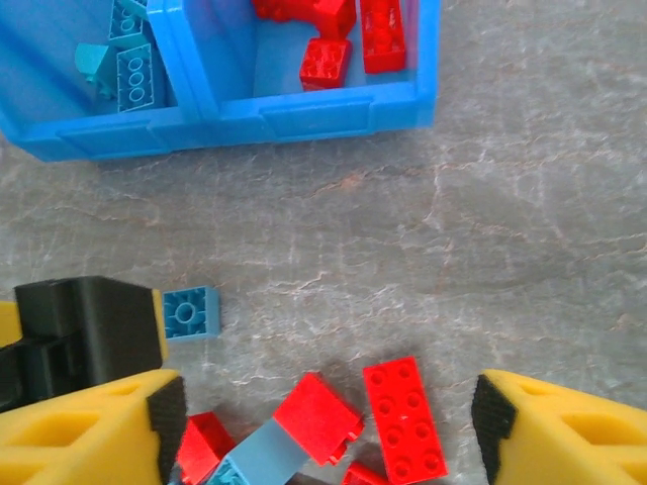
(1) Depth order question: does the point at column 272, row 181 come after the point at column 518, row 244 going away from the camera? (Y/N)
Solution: Y
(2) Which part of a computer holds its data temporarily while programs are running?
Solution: The RAM.
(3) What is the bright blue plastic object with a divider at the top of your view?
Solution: It is a blue plastic bin with compartments holding toy bricks.
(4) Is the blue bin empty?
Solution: No, it has bricks inside.
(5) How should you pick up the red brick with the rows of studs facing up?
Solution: Grip it gently by its two long sides.
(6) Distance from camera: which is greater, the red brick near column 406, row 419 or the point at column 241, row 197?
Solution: I think the point at column 241, row 197.
